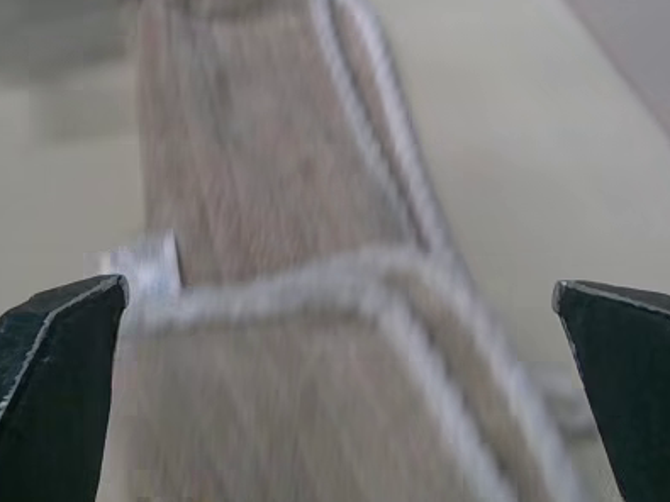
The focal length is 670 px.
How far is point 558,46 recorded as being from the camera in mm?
314

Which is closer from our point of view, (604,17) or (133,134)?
(133,134)

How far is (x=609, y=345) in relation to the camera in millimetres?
93

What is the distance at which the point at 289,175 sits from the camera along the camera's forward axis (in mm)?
238

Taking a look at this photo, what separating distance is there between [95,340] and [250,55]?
0.20 metres

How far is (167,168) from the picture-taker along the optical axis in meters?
0.23

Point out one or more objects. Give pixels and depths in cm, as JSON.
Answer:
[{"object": "towel", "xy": [265, 156], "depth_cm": 24.1}]

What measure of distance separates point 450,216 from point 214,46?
0.12m

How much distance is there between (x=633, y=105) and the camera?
0.30 m

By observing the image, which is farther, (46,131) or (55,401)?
(46,131)

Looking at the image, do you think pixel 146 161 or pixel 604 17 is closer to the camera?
pixel 146 161

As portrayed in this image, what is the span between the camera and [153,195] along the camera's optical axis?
226 millimetres

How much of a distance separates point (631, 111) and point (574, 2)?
0.07 meters

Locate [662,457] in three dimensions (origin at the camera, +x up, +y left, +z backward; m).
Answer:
(-0.024, -0.038, -0.081)

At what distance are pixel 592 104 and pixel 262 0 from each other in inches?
5.94

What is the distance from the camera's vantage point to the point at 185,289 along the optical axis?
0.683 feet

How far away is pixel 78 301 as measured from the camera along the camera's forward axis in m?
0.08

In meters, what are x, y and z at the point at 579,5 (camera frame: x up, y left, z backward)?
(0.121, -0.120, -0.334)
